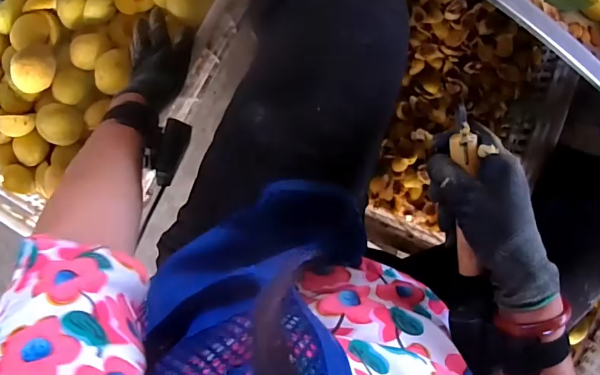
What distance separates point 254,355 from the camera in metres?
0.22

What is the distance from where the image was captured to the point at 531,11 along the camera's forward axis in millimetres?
382

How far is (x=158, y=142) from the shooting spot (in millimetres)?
468

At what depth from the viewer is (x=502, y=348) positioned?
0.34m

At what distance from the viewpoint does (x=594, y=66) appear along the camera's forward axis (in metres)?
0.39

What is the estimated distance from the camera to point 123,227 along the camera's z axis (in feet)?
1.23

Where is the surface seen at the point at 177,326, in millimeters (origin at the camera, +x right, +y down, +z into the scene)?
(-79, 88, 285)

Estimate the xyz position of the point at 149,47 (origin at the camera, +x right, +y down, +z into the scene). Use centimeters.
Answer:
(-18.3, -17.7, 54.4)

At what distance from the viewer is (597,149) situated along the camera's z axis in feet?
2.98

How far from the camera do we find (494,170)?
1.088 ft

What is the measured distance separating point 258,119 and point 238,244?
0.10 meters

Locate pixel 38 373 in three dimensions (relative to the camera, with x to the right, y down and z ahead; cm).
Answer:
(-12.1, 8.3, 17.9)

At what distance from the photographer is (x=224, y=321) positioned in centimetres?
26.9
